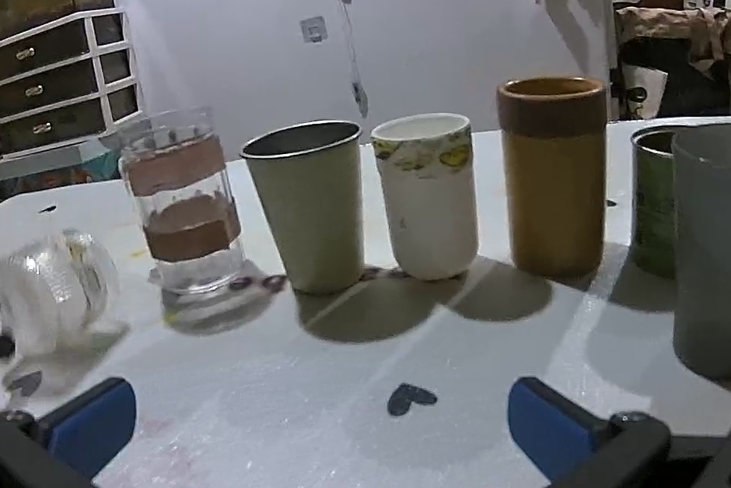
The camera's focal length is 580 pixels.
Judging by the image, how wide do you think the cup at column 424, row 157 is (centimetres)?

~5.6 centimetres

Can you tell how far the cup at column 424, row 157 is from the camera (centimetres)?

~32.8 centimetres

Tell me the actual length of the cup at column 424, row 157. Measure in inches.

~4.3 inches

